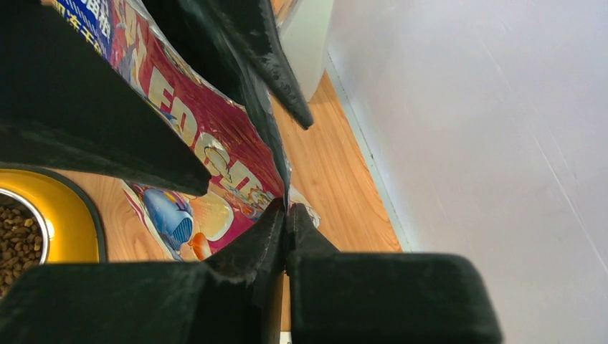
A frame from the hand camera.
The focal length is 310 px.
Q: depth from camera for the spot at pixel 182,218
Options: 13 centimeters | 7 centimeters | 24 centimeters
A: 24 centimeters
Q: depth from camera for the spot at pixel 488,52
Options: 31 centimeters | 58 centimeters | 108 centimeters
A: 31 centimeters
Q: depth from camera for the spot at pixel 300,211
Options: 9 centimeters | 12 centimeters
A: 12 centimeters
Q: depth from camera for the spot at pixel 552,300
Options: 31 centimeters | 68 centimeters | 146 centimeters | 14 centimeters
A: 31 centimeters
